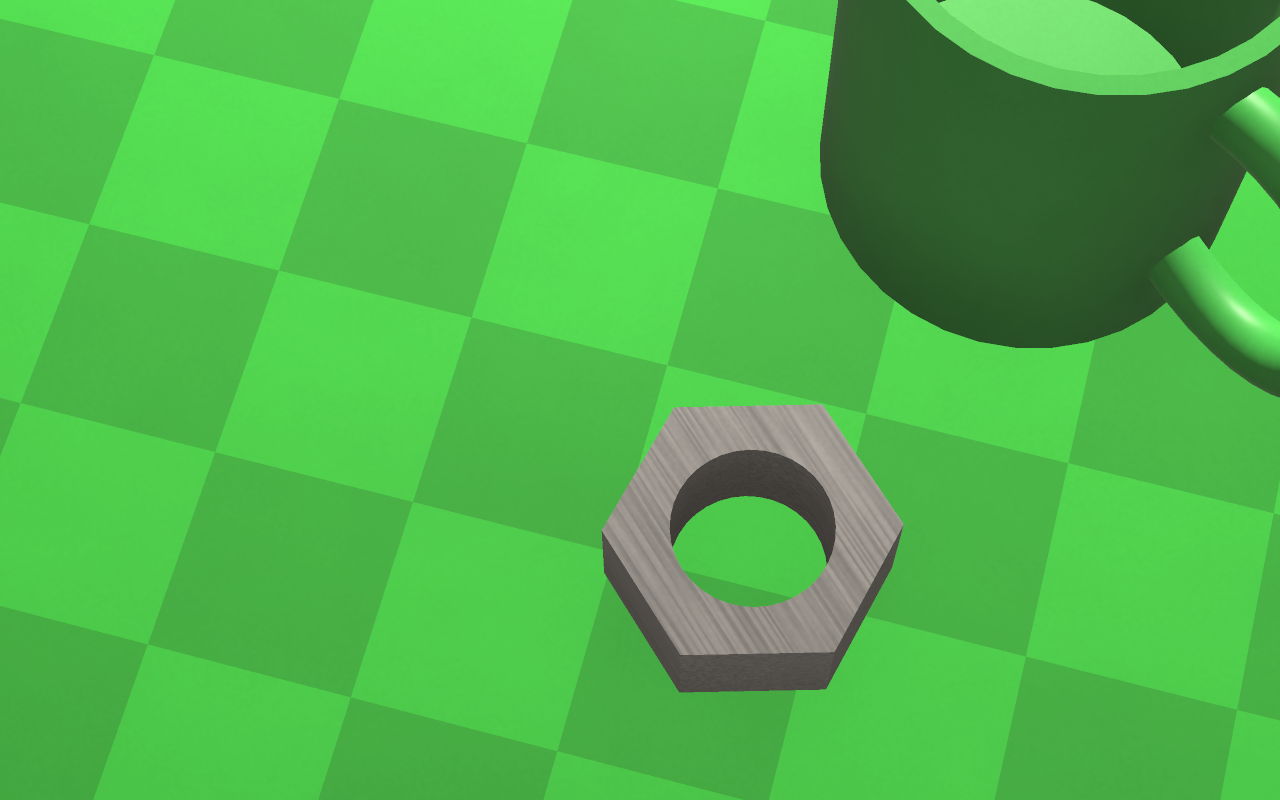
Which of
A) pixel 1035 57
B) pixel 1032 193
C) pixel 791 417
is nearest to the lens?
pixel 1032 193

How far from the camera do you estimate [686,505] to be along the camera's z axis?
1.287 ft

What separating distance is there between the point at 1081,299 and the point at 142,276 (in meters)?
0.15

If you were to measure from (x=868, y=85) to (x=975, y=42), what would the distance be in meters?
0.04

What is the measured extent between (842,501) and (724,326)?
45 mm

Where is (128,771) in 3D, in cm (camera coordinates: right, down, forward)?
(-7.7, 5.6, 38.6)

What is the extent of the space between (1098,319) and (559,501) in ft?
0.29

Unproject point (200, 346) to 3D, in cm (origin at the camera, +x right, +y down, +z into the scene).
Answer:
(-7.0, -0.9, 41.2)

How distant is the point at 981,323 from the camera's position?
40.5cm

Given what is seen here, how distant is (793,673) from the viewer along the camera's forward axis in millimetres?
382

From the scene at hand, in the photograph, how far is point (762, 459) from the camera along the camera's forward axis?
38.7 centimetres

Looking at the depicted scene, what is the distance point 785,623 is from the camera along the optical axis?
37.3 cm

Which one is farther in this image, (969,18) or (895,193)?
(969,18)

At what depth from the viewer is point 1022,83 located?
1.102 feet

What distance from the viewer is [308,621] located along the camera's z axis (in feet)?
1.30

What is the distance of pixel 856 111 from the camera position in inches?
14.99
